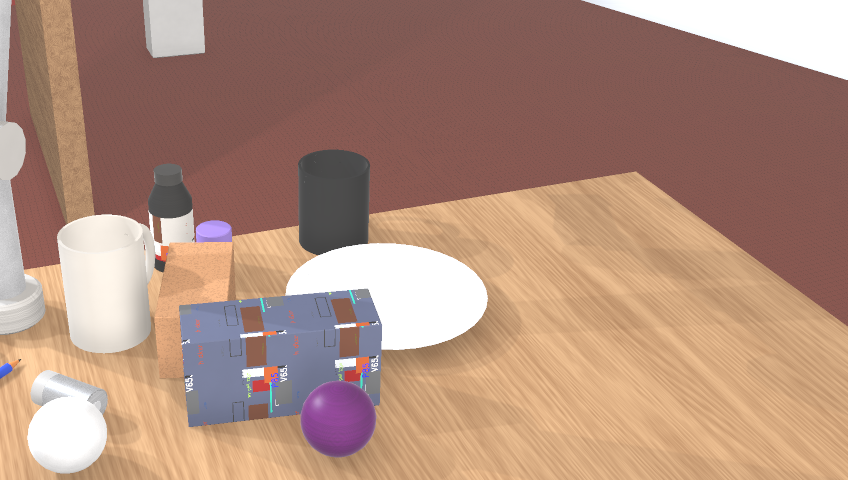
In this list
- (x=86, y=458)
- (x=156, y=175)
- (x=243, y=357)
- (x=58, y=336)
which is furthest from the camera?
(x=156, y=175)

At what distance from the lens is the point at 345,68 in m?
3.930

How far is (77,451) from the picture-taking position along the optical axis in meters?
0.902

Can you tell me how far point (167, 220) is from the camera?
119.5 centimetres

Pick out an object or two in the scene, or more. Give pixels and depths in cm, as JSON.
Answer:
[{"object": "ball", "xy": [67, 435], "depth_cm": 89.8}, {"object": "bottle", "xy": [169, 211], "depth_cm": 119.0}]

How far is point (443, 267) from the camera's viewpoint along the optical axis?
123.6 cm

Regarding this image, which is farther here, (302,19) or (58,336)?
(302,19)

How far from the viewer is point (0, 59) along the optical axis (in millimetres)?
1018

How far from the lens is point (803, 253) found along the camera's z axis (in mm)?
2867

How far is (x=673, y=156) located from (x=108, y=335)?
2.565 m

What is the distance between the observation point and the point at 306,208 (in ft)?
4.134

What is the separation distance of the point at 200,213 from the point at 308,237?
5.572 ft

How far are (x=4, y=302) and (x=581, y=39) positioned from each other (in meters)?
3.515

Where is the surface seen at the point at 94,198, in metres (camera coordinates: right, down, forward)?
(-0.892, -0.112, 2.957)

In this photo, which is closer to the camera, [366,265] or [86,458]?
[86,458]

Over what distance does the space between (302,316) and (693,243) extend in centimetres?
56.9

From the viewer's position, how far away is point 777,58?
4.239 metres

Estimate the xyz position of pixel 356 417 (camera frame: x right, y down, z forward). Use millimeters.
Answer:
(-58, 152, 934)
